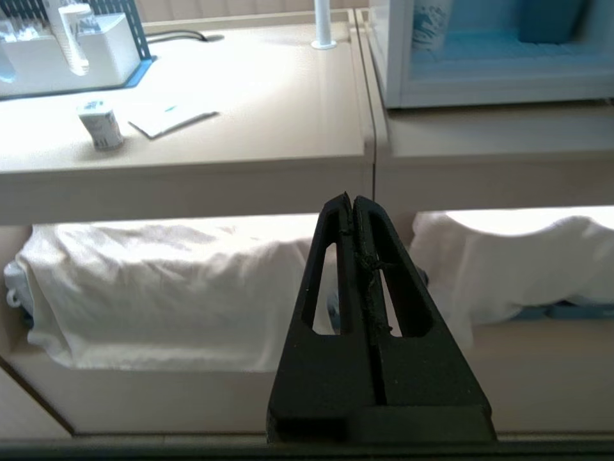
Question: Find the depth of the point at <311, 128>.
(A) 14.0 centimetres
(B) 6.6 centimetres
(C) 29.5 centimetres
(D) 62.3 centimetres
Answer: (D)

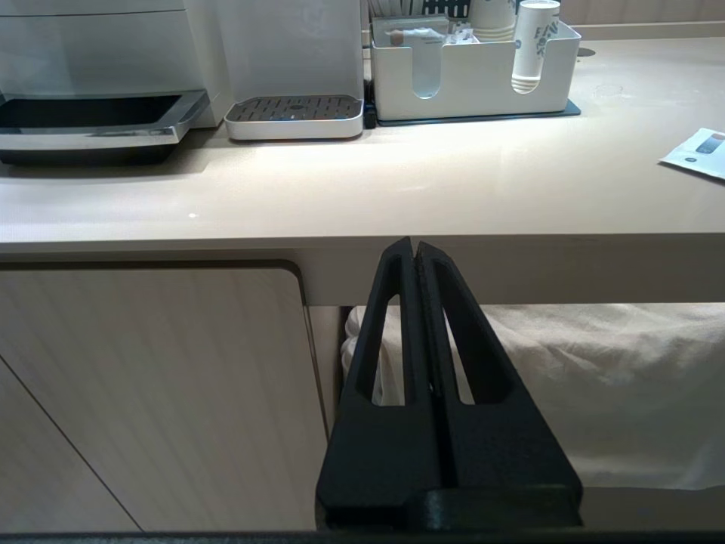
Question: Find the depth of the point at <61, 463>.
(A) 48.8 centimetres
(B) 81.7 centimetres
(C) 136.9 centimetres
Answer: (B)

